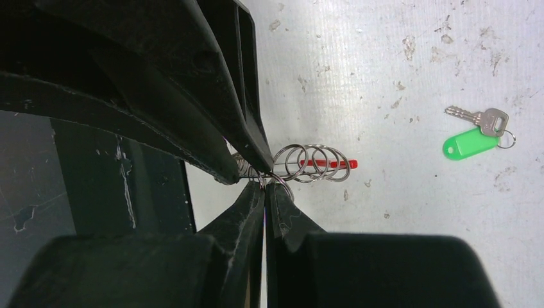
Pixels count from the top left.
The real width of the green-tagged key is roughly 22 mm.
